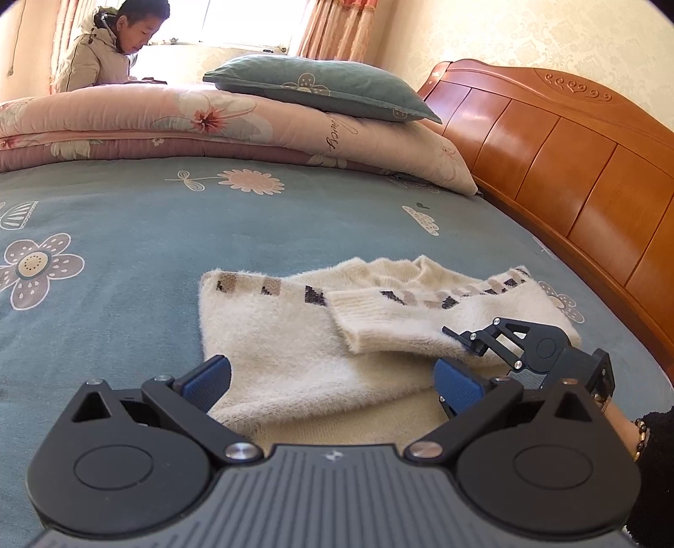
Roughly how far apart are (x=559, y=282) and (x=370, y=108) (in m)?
0.72

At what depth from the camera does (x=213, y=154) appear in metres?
0.71

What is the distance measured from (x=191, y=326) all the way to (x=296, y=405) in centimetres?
14.0

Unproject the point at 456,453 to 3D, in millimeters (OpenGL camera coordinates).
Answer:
(28, -39, -61)

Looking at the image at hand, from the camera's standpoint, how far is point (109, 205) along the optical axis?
427 mm

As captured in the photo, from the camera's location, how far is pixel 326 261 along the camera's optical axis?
45.1cm

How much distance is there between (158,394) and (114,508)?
0.05 metres

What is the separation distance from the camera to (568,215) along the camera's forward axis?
0.78m

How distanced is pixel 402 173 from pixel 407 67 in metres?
1.41

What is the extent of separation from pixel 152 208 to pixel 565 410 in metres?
0.56

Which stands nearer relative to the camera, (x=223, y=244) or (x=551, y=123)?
(x=223, y=244)

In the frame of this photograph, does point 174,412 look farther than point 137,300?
No

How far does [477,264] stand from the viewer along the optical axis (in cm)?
58.5

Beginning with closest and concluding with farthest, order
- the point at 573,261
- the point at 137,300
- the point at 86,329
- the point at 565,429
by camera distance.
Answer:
the point at 565,429, the point at 86,329, the point at 137,300, the point at 573,261

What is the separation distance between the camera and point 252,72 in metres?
0.72

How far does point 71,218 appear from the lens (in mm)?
368

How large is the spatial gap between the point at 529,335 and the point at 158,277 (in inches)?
15.40

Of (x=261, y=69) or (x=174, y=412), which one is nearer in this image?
(x=174, y=412)

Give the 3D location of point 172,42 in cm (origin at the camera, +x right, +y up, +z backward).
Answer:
(-113.9, 171.0, -149.4)

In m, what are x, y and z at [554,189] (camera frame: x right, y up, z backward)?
(0.739, 0.319, -0.822)

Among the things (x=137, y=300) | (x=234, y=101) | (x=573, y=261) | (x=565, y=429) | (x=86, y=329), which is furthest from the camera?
(x=573, y=261)

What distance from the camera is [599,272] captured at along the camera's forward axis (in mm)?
673

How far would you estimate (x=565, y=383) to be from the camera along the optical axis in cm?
7.9
